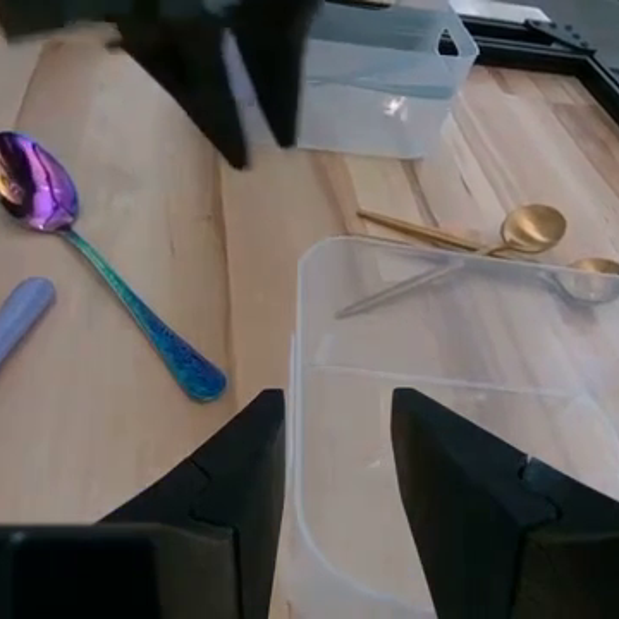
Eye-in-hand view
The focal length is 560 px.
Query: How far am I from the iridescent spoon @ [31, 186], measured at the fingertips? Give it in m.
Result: about 0.265 metres
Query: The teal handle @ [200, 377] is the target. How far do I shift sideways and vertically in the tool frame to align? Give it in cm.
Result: left by 5.5 centimetres / down by 6.7 centimetres
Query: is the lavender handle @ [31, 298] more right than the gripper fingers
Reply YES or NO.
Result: NO
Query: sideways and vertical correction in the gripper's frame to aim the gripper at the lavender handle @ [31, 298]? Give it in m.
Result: left by 0.141 metres / down by 0.035 metres
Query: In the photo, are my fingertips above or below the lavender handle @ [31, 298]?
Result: below
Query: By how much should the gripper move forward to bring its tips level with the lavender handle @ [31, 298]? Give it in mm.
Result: about 166 millimetres
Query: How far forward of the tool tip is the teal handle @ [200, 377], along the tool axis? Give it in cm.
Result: about 14.3 centimetres
